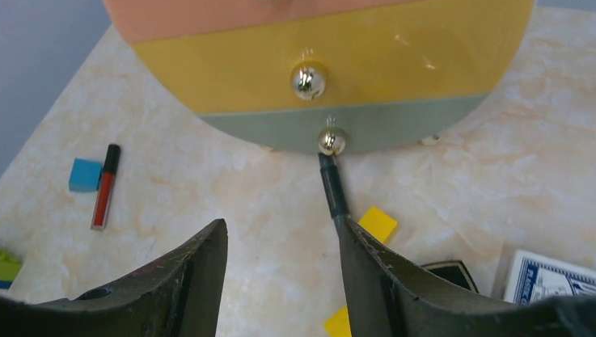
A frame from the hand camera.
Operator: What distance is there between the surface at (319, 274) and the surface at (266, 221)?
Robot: The distance is about 7.1 centimetres.
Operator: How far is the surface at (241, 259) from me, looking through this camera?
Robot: The depth is 32.4 centimetres.
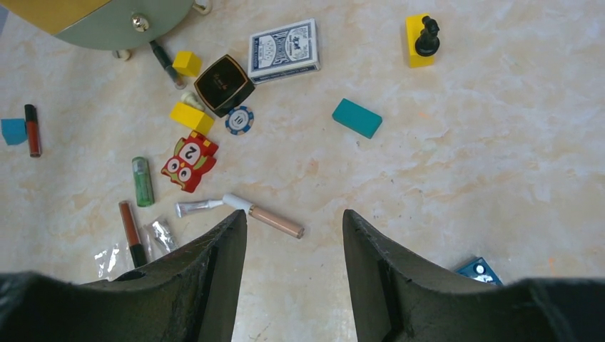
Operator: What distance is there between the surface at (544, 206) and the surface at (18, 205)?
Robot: The distance is about 70.1 centimetres.
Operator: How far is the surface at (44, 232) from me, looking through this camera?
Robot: The depth is 45.1 centimetres.
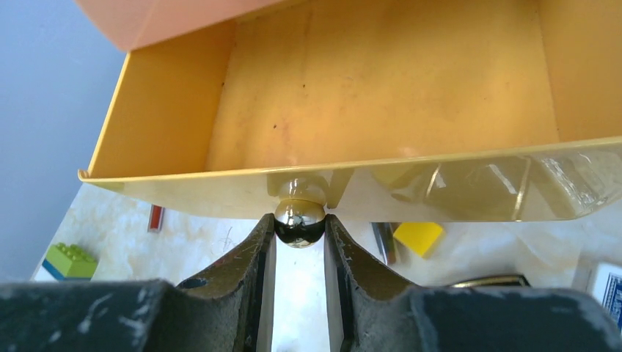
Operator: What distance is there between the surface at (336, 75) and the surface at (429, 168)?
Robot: The distance is about 12.2 centimetres.
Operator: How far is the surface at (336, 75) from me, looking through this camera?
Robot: The depth is 20.5 centimetres.
